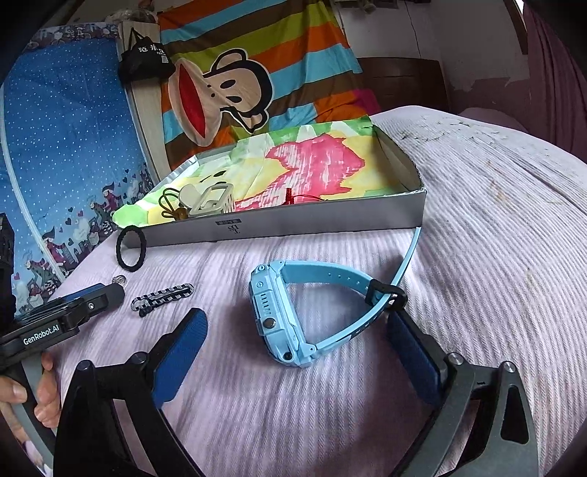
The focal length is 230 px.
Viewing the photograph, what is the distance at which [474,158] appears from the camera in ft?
0.624

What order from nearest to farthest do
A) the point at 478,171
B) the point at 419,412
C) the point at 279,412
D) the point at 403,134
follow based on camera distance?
1. the point at 419,412
2. the point at 279,412
3. the point at 478,171
4. the point at 403,134

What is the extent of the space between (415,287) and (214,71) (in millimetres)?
1648

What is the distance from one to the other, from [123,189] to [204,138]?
558mm

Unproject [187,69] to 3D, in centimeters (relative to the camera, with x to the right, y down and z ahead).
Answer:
(-69.8, -115.1, 99.5)

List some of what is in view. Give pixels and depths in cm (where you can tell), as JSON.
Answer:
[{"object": "box", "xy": [312, 219], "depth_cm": 17.5}, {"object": "light blue watch", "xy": [282, 315], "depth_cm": 9.4}, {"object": "bracelet", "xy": [131, 250]}]

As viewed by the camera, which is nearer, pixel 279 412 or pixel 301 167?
pixel 279 412

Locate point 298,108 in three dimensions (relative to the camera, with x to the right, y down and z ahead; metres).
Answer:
(0.018, -0.792, 1.113)

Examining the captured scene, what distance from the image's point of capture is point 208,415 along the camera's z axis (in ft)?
0.300

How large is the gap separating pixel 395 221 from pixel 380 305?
9.1 centimetres

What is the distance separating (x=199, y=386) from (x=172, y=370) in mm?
47

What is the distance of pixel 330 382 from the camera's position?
0.093m

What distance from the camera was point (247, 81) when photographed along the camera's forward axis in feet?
3.747

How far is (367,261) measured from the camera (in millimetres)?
144

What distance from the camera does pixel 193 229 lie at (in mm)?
195

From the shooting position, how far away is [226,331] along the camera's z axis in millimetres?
129

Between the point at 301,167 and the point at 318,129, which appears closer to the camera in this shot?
the point at 301,167

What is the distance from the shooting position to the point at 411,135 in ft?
0.942
